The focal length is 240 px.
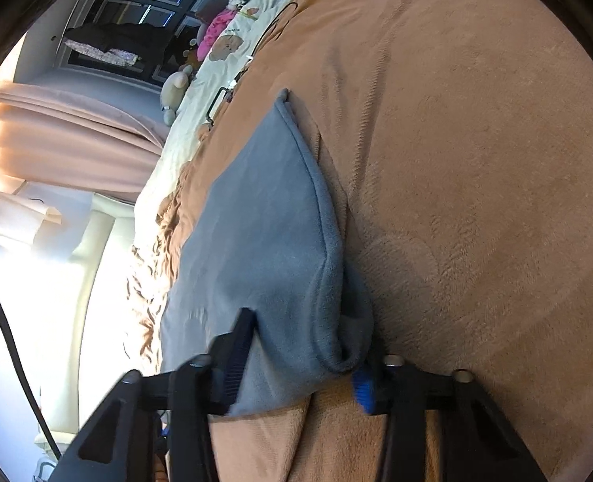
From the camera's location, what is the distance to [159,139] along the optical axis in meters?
1.266

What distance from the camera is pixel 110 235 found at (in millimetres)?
1422

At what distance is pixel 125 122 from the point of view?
3.661 ft

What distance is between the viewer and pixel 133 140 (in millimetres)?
1233

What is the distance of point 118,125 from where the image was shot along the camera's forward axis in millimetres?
1098

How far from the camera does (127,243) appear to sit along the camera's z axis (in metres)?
1.476
